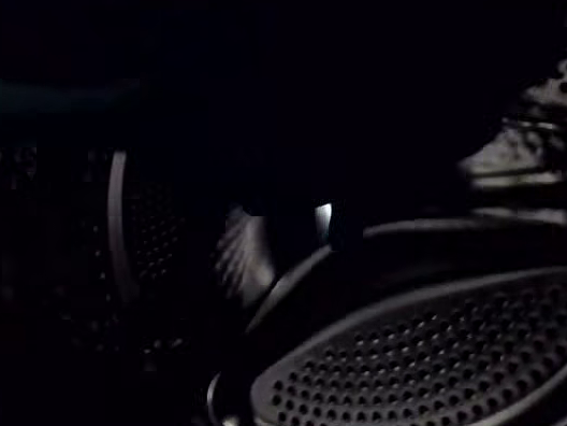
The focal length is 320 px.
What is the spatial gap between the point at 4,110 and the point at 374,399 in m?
0.359

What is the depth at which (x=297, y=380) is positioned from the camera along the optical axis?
35.1 centimetres

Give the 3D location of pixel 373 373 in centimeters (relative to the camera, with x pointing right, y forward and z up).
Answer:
(9.0, 33.0, -16.2)

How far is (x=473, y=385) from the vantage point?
29.7 centimetres

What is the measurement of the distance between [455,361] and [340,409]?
0.403 feet

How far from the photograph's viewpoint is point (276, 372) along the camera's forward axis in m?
0.358

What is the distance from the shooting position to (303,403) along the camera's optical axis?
0.344 meters

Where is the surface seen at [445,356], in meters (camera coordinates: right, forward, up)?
(0.155, 0.312, -0.138)

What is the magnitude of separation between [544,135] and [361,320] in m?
0.229

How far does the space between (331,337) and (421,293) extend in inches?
4.16

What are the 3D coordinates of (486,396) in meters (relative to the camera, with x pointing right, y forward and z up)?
(0.184, 0.293, -0.165)

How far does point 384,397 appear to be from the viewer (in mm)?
320

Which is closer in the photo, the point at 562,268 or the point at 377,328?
the point at 562,268

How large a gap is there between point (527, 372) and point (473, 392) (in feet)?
0.162

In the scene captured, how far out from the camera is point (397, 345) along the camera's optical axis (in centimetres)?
32.9

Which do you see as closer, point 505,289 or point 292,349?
point 505,289

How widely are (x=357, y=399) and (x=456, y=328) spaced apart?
0.122 metres

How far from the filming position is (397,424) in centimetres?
31.1

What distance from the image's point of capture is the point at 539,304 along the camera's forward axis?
287 millimetres

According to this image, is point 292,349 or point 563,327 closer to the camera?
point 563,327

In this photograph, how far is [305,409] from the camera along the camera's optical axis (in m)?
0.343
